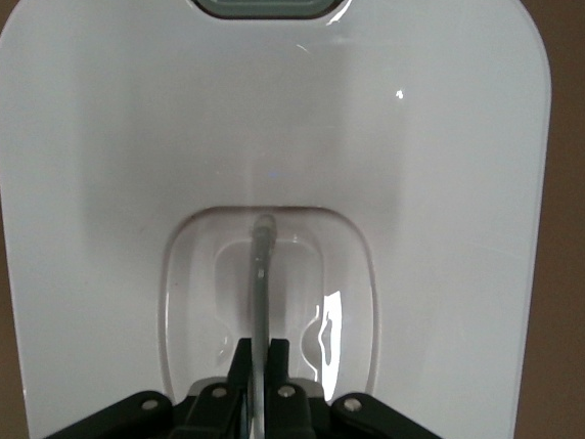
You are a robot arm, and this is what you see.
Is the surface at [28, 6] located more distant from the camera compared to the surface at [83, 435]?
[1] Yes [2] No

1

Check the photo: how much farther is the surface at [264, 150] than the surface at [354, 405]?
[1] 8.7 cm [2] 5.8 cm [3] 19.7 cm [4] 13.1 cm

2

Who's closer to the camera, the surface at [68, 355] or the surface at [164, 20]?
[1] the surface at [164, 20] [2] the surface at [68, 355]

1

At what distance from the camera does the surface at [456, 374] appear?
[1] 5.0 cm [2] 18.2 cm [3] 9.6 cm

2

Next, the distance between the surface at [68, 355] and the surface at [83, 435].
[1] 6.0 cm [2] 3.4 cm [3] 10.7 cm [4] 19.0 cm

3

